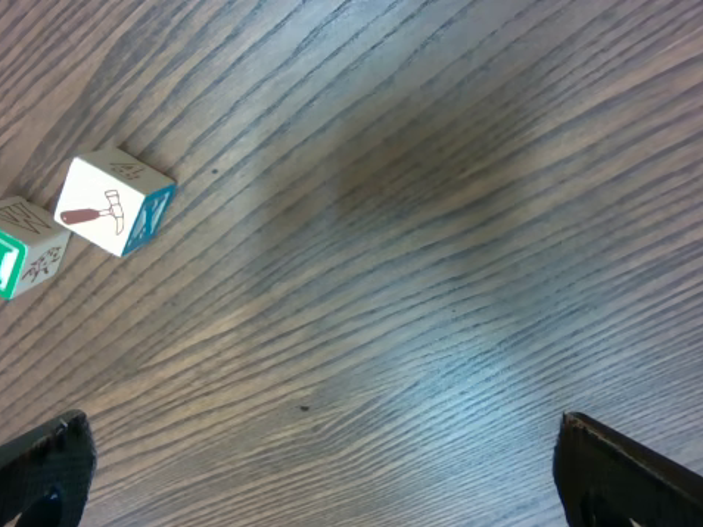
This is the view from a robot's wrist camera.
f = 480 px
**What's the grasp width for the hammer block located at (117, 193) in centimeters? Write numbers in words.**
four centimetres

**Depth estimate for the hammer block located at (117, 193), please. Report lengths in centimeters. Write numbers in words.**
eighteen centimetres

